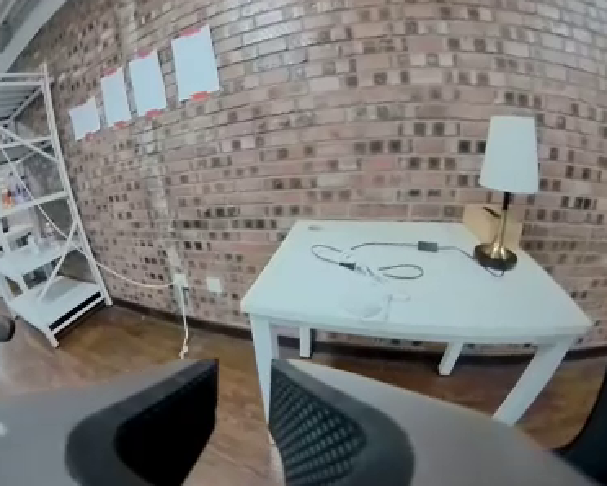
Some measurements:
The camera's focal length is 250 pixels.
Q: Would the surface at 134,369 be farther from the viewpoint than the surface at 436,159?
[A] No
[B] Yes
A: B
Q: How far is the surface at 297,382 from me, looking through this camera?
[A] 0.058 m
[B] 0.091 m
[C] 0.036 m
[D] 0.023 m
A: B
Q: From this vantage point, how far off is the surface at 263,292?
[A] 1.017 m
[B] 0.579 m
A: B
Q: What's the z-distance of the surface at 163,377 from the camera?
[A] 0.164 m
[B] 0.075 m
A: B
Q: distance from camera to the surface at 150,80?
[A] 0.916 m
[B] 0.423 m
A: A
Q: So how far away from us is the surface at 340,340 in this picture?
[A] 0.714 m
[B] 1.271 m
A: B
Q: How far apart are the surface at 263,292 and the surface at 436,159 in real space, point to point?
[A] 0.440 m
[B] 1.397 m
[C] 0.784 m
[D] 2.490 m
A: C
